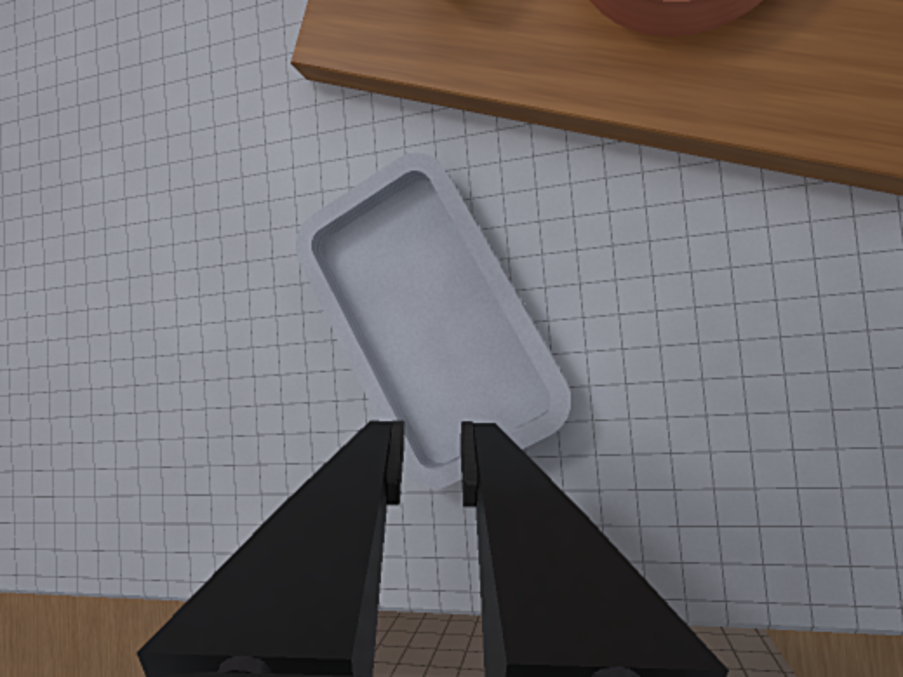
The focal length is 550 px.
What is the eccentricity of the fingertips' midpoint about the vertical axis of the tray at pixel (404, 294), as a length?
roughly 2.7 cm
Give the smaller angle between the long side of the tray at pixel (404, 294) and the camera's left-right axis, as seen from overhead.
roughly 61°
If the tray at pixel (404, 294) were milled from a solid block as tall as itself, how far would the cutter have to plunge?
roughly 0.8 cm
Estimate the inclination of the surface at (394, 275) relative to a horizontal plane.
roughly 0°
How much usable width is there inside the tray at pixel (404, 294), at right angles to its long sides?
roughly 3.8 cm
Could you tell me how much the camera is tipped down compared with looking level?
roughly 78°
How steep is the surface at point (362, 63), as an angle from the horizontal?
roughly 0°
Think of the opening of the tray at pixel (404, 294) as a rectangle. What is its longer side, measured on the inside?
roughly 7.2 cm
